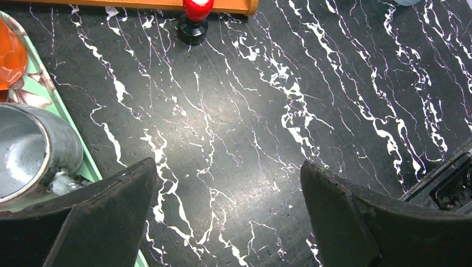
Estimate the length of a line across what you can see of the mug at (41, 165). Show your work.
Real span: about 7.7 cm
Edge pixels: (41, 109), (41, 197)
Span in the image = 197 - 109 = 88 px
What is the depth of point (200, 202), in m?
0.308
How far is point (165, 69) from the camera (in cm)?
32.1
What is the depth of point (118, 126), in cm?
29.5
